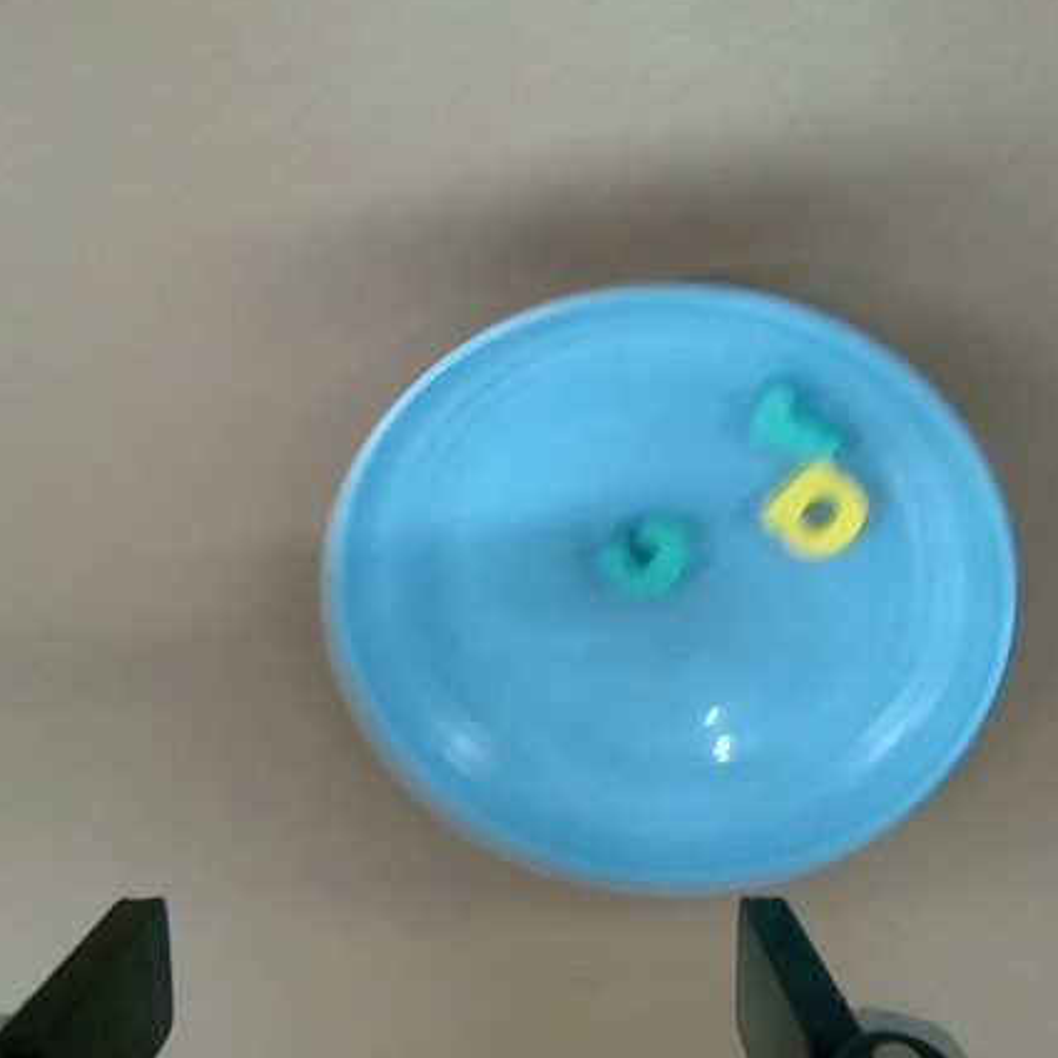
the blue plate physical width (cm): 19.4
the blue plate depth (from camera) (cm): 31.7
